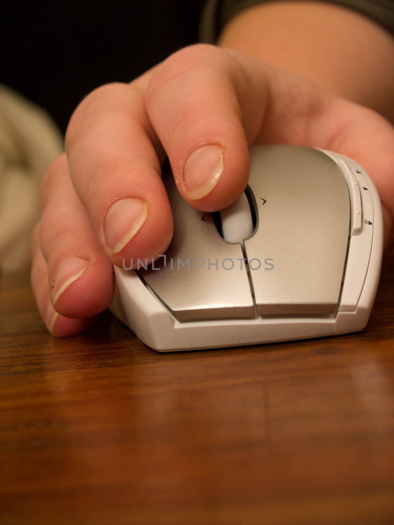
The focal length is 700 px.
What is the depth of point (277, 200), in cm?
17.8
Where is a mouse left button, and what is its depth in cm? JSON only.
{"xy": [199, 268], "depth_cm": 16.8}
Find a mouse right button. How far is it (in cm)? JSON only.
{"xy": [298, 230], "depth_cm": 17.1}
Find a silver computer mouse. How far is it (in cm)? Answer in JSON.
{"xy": [263, 258], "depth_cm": 16.7}
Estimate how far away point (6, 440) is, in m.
0.134
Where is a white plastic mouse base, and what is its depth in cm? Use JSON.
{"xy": [269, 326], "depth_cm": 16.1}
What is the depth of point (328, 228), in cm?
17.2
